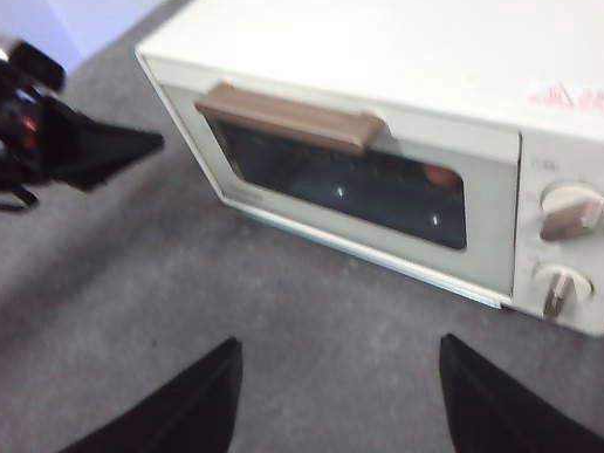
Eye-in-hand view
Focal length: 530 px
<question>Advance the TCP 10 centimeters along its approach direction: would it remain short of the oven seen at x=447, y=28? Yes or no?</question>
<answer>Yes.</answer>
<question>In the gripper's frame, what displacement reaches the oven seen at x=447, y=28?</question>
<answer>Right: 66 millimeters, up: 68 millimeters, forward: 244 millimeters.</answer>
